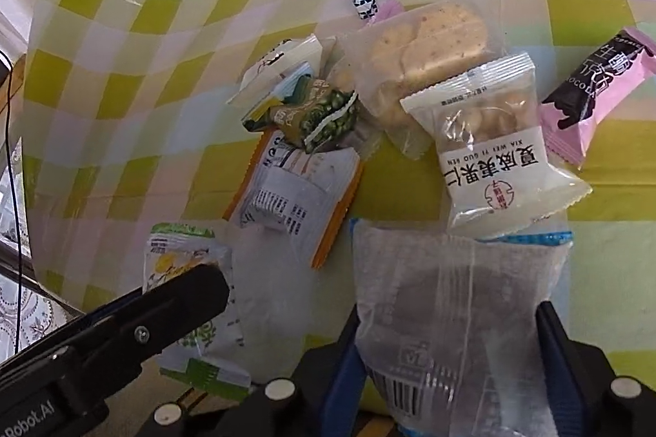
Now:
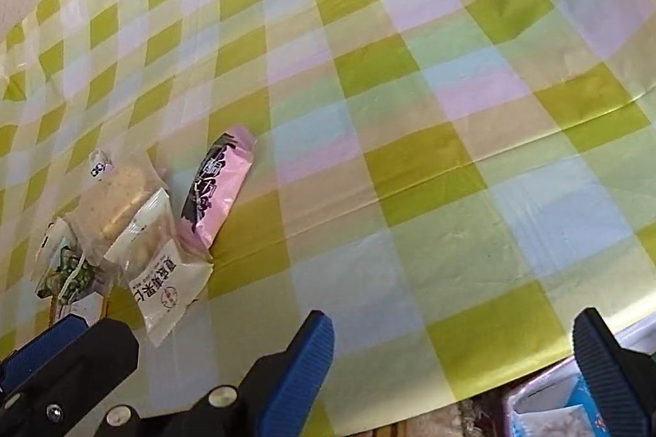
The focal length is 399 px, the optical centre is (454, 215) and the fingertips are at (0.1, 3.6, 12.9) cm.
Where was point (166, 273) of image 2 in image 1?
[511, 163]
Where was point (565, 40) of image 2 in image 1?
out of view
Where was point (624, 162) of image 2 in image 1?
out of view
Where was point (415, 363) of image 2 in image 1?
out of view
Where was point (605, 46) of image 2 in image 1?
out of view
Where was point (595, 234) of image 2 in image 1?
out of view
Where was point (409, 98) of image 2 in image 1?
out of view
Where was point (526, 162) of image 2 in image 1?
out of view
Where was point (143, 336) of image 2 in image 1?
[435, 232]
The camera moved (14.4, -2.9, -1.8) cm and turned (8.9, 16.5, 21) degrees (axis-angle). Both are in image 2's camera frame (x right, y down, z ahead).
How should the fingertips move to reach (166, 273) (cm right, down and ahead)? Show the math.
Same point in image 1: (511, 163)
Lens distortion: too large to triangulate
Depth by eye: about 19.0 cm
Right of the camera: about -17.2 cm
Down from the camera: about 3.4 cm
From the fingertips = (right, down, depth) - fingertips = (-17.2, 3.4, 19.0) - (0.1, 3.6, 12.9) = (-17.3, -0.2, 6.1) cm
Between the fingers? no
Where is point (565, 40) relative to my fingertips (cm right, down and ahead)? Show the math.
Same point in image 1: out of view, so can't triangulate
Depth by eye: about 25.6 cm
Right of the camera: about 7.9 cm
Down from the camera: about -12.5 cm
From the fingertips = (right, down, depth) - fingertips = (7.9, -12.5, 25.6) - (0.1, 3.6, 12.9) = (7.8, -16.1, 12.7) cm
Between the fingers? no
